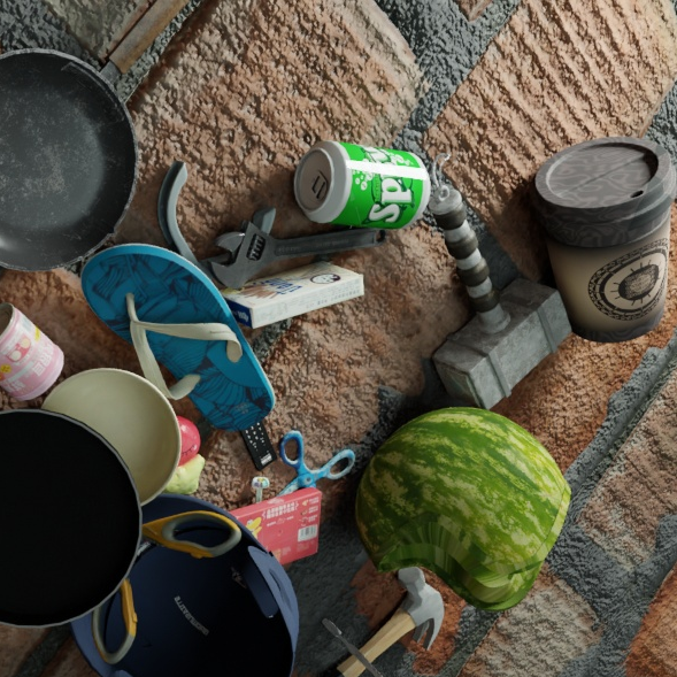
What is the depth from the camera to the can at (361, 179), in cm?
117.1
